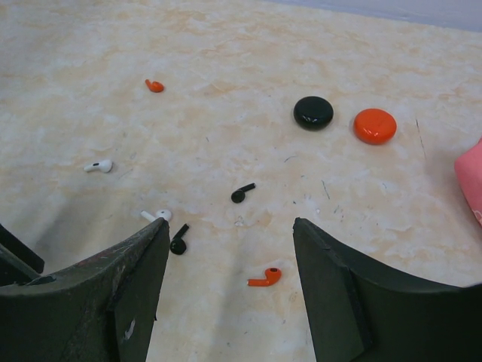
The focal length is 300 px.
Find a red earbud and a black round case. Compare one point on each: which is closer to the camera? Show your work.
Red earbud: pixel (273, 276), depth ≈ 26.6 cm
Black round case: pixel (314, 112), depth ≈ 36.0 cm
Depths: 26.6 < 36.0
Closer: red earbud
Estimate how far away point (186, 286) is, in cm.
27.1
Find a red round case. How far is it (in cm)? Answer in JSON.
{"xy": [376, 125], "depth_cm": 34.6}
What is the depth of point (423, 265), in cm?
27.7
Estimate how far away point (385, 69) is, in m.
0.43
